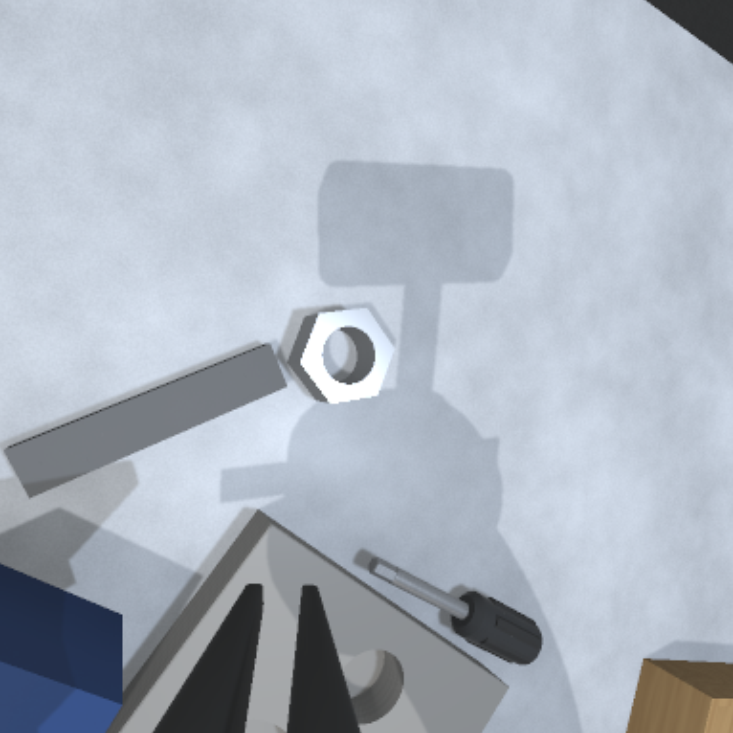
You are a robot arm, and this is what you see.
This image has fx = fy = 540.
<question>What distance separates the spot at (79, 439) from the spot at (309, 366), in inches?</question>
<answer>3</answer>
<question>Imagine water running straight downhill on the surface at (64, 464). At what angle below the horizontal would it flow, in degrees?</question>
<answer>0</answer>
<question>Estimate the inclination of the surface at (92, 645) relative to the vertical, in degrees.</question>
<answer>0</answer>
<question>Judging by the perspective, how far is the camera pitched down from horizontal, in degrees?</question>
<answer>66</answer>
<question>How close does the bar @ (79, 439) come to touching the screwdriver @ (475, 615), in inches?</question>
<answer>3</answer>
